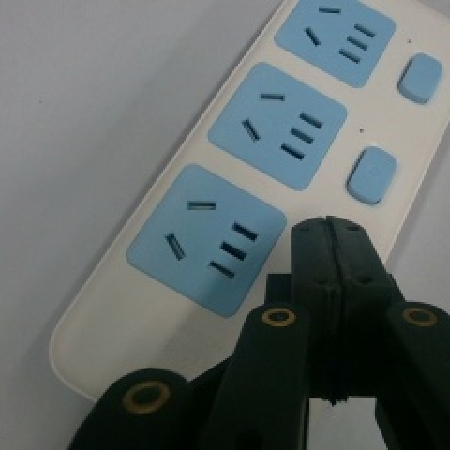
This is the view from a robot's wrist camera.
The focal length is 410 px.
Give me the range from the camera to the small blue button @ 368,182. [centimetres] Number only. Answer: 12.7
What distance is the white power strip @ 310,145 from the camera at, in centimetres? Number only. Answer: 13.0
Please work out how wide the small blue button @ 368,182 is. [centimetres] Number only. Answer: 1.2
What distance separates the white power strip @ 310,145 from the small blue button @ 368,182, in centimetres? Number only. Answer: 2.2
